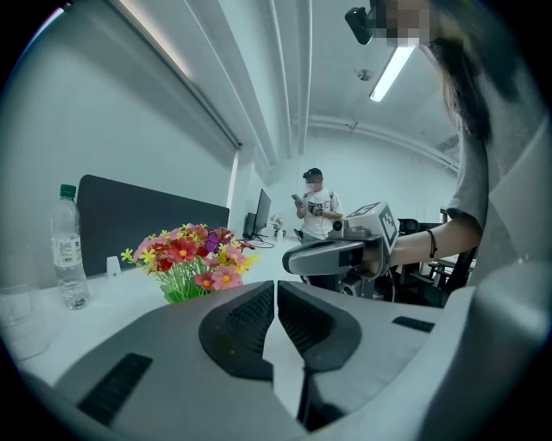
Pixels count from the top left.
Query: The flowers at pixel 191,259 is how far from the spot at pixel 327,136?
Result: It comes to 2.77 m.
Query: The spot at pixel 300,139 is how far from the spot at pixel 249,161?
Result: It comes to 0.75 m.
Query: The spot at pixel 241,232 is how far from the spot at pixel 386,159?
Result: It comes to 2.88 m.
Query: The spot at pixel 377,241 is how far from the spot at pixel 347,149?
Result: It comes to 2.60 m.
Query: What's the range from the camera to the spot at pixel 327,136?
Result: The camera is 2.12 m from the spot at pixel 327,136.
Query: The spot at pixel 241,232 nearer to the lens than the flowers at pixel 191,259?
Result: no
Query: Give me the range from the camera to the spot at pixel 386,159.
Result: Looks like 1.95 m.
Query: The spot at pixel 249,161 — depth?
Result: It's 1.38 m away.
